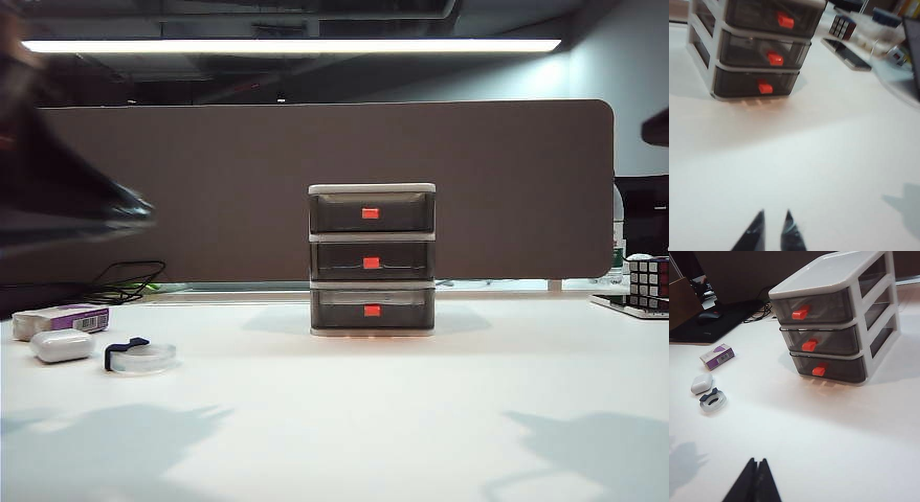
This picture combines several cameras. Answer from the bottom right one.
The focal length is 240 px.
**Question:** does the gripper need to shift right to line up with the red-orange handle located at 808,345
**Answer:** yes

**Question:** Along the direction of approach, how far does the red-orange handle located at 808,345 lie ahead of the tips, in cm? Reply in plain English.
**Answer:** Moving straight along its axis, the tool tip reaches the level of the red-orange handle located at 808,345 after 25.9 cm.

